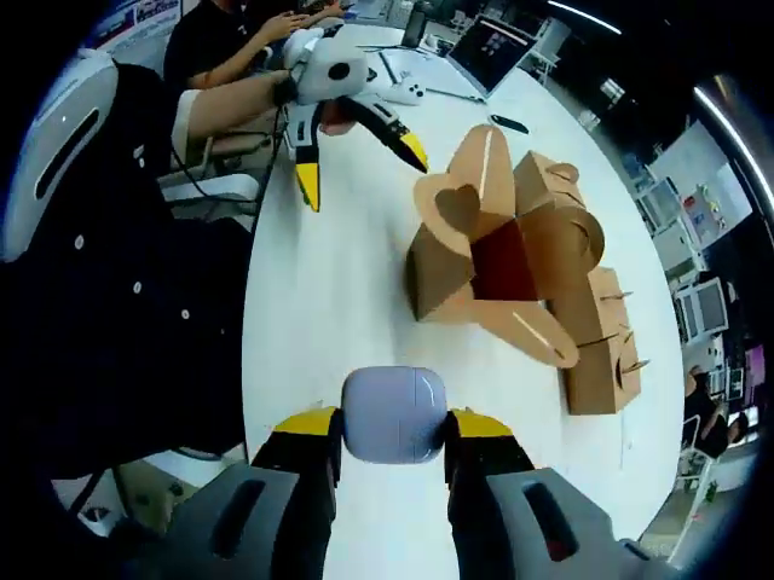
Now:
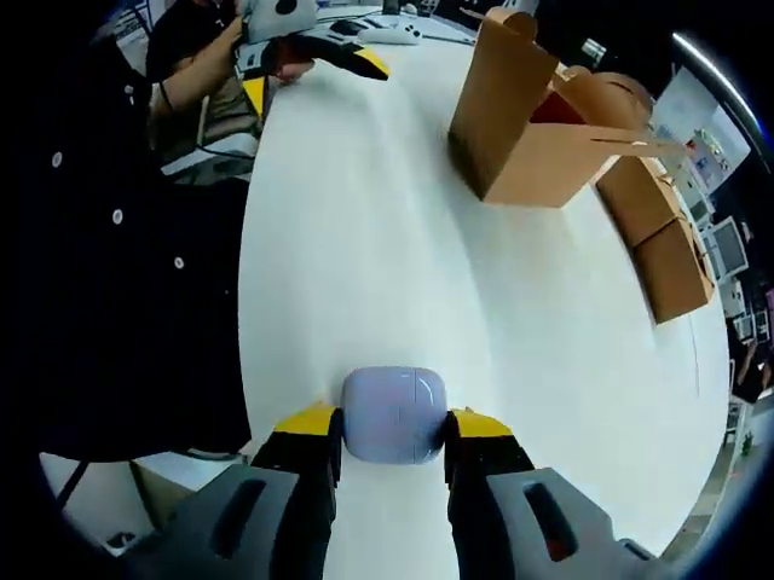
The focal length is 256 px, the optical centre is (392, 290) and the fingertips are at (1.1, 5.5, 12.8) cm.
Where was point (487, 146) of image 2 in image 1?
[427, 287]
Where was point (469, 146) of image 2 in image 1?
[418, 274]
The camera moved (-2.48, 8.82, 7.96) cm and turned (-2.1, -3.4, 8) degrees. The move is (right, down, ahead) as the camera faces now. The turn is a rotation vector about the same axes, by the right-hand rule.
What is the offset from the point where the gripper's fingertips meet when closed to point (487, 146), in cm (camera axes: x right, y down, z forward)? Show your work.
In image 1: (427, 287)
Lens distortion: too large to triangulate
Estimated depth ≈ 15.7 cm
Right of the camera ≈ 7.0 cm
Down from the camera ≈ -10.6 cm
From the fingertips = (right, down, depth) − fingertips = (7.0, -10.6, 15.7) − (1.1, 5.5, 12.8) = (5.9, -16.1, 2.9) cm
Would the fingertips close on that exact spot? no
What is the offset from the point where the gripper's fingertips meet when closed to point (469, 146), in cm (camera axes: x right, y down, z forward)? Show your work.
In image 1: (418, 274)
Lens distortion: too large to triangulate
Estimated depth ≈ 18.2 cm
Right of the camera ≈ 6.4 cm
Down from the camera ≈ -12.0 cm
From the fingertips = (right, down, depth) − fingertips = (6.4, -12.0, 18.2) − (1.1, 5.5, 12.8) = (5.3, -17.5, 5.4) cm
Would the fingertips close on that exact spot? no
